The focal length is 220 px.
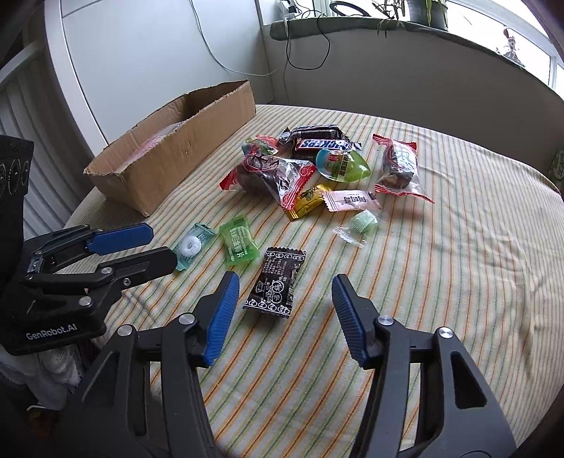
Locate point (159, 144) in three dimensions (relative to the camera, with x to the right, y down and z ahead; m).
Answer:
(-0.124, -0.078, 0.182)

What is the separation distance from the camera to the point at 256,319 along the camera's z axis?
0.410ft

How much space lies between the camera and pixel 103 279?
81 millimetres

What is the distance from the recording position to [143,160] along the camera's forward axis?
6.82 inches

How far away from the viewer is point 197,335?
0.07 meters

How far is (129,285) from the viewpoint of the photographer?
0.10m

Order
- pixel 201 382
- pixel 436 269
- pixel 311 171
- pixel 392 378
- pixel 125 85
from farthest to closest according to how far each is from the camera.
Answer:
pixel 125 85 → pixel 311 171 → pixel 436 269 → pixel 201 382 → pixel 392 378

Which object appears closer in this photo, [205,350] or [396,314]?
[205,350]

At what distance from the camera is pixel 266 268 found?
0.450 ft

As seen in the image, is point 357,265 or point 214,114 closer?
point 357,265

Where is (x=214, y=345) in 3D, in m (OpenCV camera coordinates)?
(-0.026, 0.048, 0.072)

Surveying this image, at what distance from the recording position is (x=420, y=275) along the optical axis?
0.12 meters

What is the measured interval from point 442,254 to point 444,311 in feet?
0.15

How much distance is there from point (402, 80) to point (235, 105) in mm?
533

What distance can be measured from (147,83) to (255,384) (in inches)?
21.70

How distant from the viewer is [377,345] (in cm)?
6.5

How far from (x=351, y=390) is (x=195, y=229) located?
16.7 centimetres

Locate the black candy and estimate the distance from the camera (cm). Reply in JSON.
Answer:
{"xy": [277, 284], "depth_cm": 12.8}
